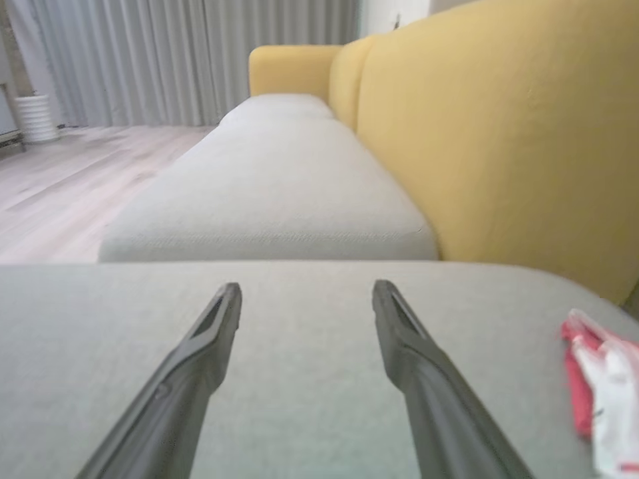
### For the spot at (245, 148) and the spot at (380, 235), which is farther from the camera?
The spot at (245, 148) is farther.

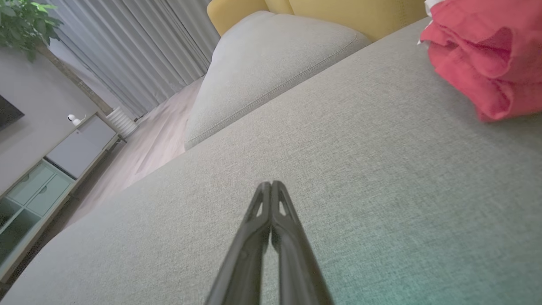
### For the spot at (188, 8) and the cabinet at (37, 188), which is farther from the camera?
The spot at (188, 8) is farther.

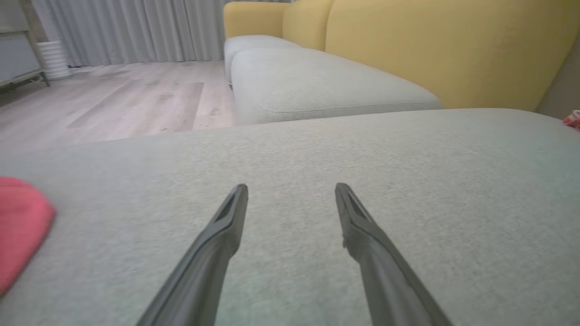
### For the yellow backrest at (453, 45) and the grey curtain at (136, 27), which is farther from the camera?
The grey curtain is farther.

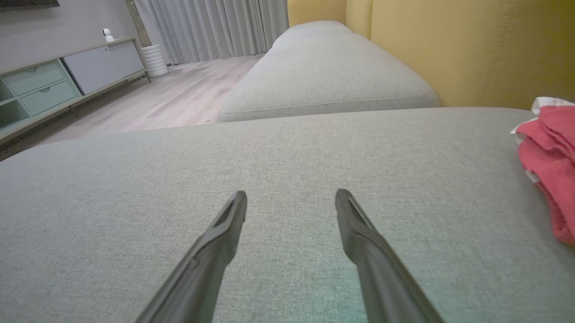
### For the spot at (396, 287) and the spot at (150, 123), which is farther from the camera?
The spot at (150, 123) is farther.

